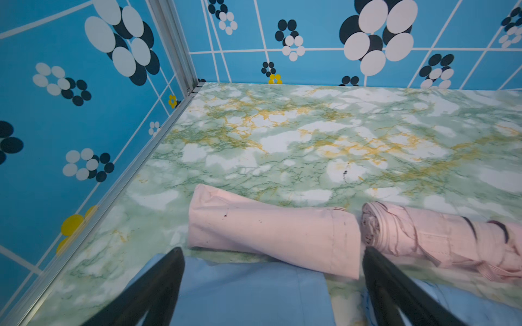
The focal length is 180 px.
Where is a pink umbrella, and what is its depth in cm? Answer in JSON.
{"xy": [441, 239], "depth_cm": 17.3}
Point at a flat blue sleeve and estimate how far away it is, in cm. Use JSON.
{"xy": [240, 294], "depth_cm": 15.8}
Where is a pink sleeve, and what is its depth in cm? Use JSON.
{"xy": [268, 231], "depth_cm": 18.0}
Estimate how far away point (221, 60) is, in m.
0.48
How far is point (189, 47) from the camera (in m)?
0.47
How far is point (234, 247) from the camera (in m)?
0.20
